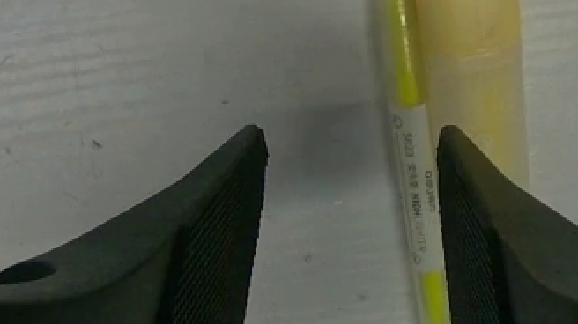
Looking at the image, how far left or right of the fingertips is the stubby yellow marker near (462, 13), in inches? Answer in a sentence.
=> The sideways correction needed to align the end effector with the stubby yellow marker near (462, 13) is 1 in to the right.
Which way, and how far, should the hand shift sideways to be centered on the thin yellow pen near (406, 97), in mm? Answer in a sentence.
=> To be in line with the thin yellow pen near (406, 97), the fingertips should slide 14 mm to the right.
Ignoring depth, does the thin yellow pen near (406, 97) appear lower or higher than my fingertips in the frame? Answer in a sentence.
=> In the frame, the thin yellow pen near (406, 97) appears higher than the fingertips.
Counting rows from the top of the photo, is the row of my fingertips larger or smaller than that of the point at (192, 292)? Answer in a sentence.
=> The row number is smaller for the fingertips.
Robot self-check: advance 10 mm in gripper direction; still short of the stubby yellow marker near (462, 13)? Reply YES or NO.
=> YES.
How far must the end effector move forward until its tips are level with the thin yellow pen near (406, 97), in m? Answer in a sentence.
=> Along the tool axis, the thin yellow pen near (406, 97) sits beyond the tool tip by 0.02 m.
